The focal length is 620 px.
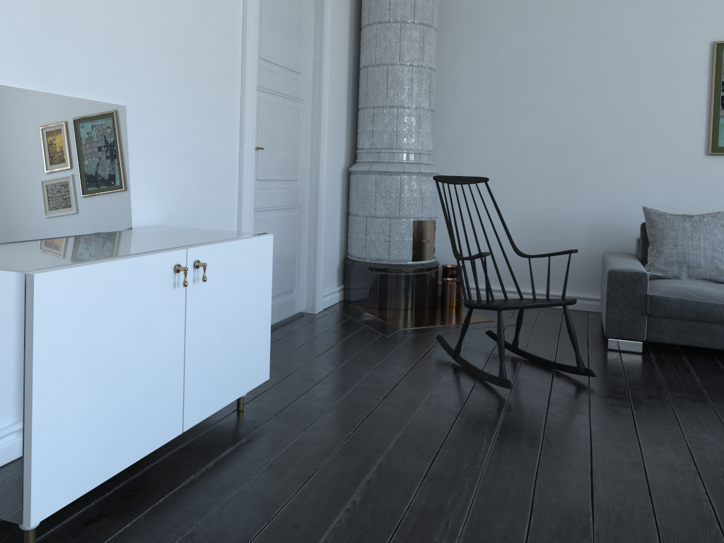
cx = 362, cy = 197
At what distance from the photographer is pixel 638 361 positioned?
3.47 m

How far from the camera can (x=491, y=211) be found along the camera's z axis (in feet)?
16.5

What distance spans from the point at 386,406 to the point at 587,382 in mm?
1086

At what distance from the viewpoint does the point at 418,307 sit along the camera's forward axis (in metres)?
4.67

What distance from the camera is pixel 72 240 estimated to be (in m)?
6.07

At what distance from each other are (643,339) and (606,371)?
19.8 inches

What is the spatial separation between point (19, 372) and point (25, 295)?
0.61ft

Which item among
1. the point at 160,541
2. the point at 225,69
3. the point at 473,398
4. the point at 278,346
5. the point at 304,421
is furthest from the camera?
the point at 278,346

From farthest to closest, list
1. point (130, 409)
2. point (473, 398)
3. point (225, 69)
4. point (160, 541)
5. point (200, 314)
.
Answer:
point (225, 69) > point (473, 398) > point (200, 314) > point (130, 409) > point (160, 541)

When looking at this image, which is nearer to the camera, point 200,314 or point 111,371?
point 111,371

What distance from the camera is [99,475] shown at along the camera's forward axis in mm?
1699

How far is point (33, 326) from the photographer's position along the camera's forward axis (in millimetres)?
1473

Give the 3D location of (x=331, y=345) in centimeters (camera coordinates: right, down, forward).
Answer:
(-17, 86, 360)

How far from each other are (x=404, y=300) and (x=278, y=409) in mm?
2138

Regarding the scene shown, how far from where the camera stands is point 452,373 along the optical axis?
315cm

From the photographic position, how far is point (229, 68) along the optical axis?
10.7ft

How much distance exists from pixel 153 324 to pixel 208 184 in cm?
132

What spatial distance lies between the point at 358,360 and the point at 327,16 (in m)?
2.38

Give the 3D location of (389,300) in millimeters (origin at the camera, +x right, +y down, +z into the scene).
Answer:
(202, 768, 4616)

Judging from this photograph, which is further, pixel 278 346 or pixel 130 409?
pixel 278 346

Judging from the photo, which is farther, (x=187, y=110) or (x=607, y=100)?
(x=607, y=100)

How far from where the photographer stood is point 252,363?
2.47 m

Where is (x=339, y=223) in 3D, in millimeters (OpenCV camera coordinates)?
(-173, 206, 4833)
